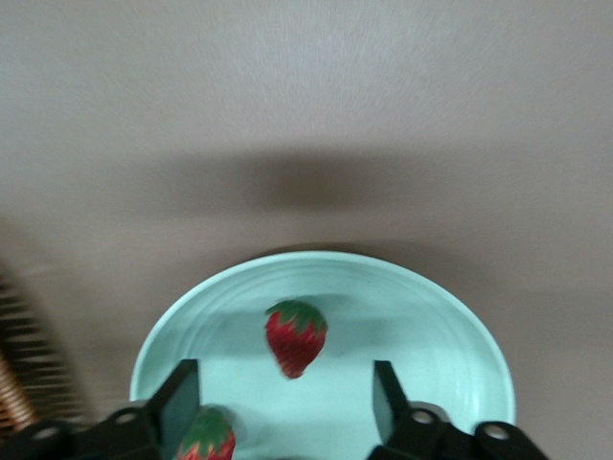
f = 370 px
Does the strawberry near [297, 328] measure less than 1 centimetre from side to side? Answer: Nope.
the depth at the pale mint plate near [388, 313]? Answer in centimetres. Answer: Approx. 19.3 centimetres.
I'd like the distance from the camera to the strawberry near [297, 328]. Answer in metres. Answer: Approx. 0.181 metres.
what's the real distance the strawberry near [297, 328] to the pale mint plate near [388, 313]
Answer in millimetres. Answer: Approx. 49 millimetres.
